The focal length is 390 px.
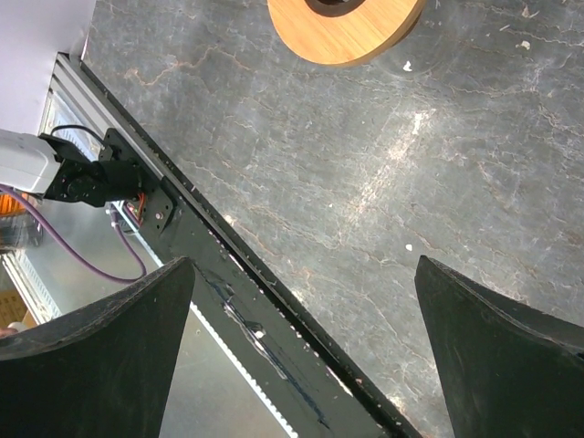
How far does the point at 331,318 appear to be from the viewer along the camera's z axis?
46.0 cm

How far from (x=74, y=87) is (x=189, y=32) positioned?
0.316 meters

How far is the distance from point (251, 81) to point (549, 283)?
386mm

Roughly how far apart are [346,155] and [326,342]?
232 mm

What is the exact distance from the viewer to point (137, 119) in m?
0.629

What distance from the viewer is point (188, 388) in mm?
636

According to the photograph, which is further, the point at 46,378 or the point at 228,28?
the point at 228,28

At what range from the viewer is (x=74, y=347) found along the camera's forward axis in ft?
0.251

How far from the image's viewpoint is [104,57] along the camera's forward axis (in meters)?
0.660

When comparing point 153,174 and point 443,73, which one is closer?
point 443,73

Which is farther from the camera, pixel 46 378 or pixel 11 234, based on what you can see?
pixel 11 234

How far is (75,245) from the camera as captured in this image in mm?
793

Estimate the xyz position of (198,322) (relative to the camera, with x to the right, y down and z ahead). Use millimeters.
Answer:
(-140, 156, 599)

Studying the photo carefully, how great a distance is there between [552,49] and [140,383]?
36.5cm

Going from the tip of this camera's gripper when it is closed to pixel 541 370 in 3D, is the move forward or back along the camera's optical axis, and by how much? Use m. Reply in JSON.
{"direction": "back", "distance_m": 0.081}

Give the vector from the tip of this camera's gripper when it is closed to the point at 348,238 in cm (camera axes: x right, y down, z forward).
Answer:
(5.8, 0.4, 28.5)

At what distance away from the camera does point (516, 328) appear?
80 millimetres

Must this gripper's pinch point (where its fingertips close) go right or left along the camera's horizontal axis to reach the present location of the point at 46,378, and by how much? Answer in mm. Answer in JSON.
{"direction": "left", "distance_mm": 47}

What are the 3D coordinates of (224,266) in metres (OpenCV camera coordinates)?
(-0.092, 0.067, 0.552)

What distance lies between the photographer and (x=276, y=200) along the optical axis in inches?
19.13

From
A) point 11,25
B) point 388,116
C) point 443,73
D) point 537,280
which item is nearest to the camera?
point 537,280

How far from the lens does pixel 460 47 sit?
1.123ft

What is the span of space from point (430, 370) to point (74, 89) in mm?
739

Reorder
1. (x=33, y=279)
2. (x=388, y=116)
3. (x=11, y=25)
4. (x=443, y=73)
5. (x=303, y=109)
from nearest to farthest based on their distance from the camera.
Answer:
(x=443, y=73) < (x=388, y=116) < (x=303, y=109) < (x=11, y=25) < (x=33, y=279)

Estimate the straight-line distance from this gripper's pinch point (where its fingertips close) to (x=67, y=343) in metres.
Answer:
0.087

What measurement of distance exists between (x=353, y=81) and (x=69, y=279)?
2.381ft

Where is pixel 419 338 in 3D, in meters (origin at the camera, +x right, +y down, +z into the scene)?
(0.132, 0.123, 0.401)
